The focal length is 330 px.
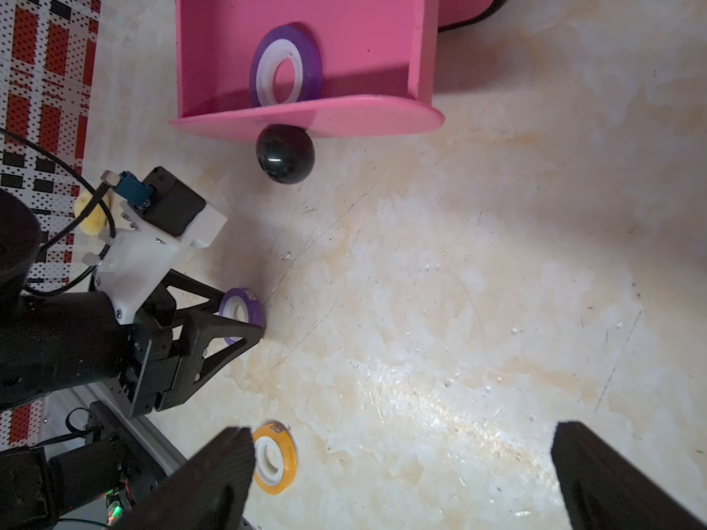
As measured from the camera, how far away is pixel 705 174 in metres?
0.137

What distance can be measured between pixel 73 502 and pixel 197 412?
0.607ft

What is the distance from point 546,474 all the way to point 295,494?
0.695 feet

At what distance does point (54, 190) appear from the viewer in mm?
615

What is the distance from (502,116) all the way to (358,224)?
0.412ft

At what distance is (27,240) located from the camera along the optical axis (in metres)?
0.178

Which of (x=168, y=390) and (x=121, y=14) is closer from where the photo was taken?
(x=168, y=390)

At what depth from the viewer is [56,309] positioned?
0.228m

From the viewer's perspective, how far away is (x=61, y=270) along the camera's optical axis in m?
0.642

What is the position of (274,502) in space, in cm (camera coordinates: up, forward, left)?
(-20.1, 31.0, 6.9)

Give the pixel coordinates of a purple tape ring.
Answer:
(286, 66)

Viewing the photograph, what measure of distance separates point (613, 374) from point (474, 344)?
0.076 m

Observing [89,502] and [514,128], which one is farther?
[89,502]

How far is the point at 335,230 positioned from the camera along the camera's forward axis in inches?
10.94

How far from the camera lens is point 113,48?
1.795 ft

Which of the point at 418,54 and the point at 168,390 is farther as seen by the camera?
the point at 168,390

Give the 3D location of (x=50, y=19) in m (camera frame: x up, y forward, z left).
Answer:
(0.346, 0.562, 0.450)

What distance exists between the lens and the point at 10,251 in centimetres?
17.1
